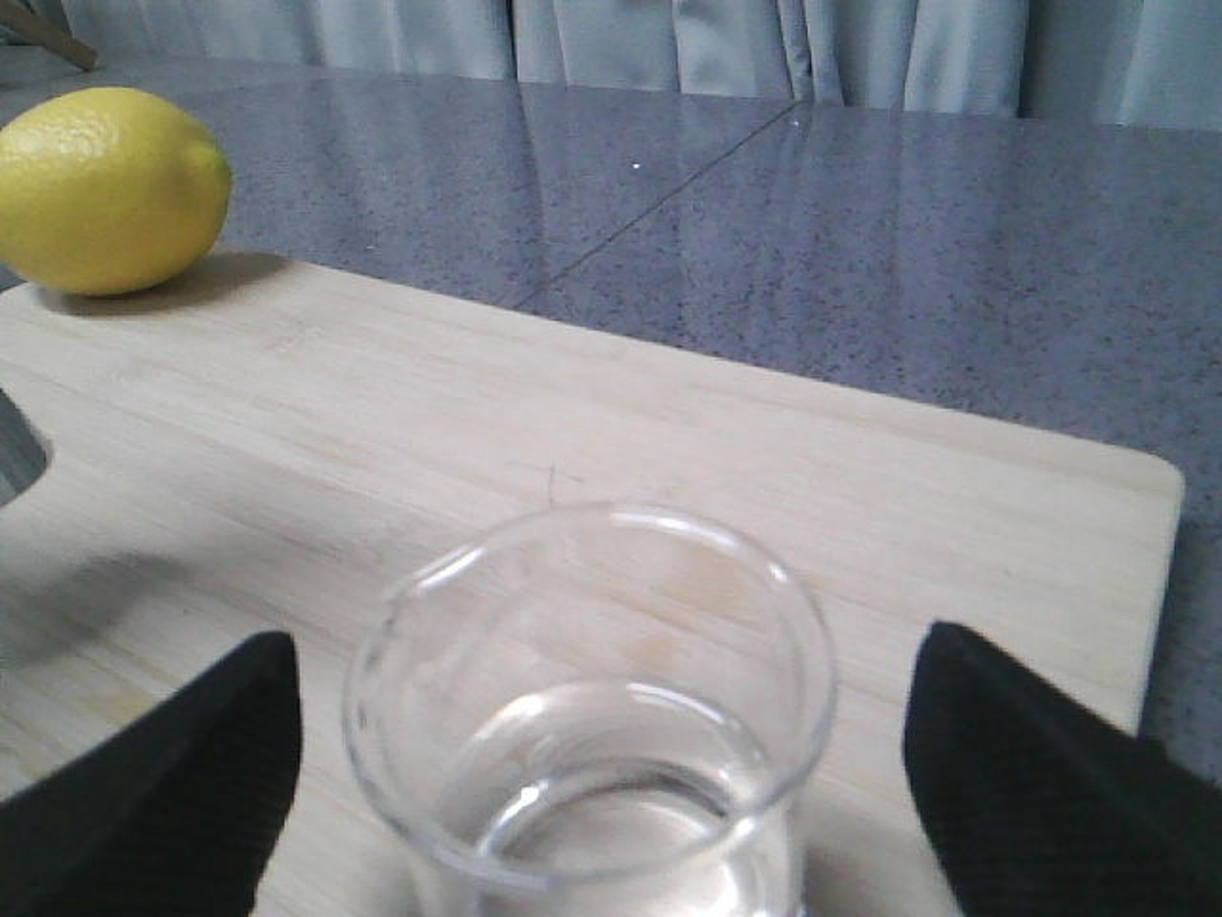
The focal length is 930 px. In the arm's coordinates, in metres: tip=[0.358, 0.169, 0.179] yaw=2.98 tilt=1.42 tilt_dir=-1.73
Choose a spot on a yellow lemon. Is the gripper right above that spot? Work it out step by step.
Yellow lemon: at (117, 180)
Spot straight below the gripper: (641, 860)
Error right in the image ≈ -0.150 m
Error up in the image ≈ 0.211 m
Image right, in the arm's axes = (cos(yaw), sin(yaw)) = (cos(2.98), sin(2.98)) = (-0.987, 0.161)
Image up, in the arm's axes = (-sin(yaw), cos(yaw)) = (-0.161, -0.987)
Move = error right × image right + error up × image up = -0.150 × (-0.987, 0.161) + 0.211 × (-0.161, -0.987) = (0.114, -0.232) m
Target = tip + move = (0.358, 0.169) + (0.114, -0.232) = (0.472, -0.063) m
Length of the move = √(0.114² + (-0.232)²) = 0.258 m
Lined up (within 0.02 m)? 0.258 ≥ 0.02, so no
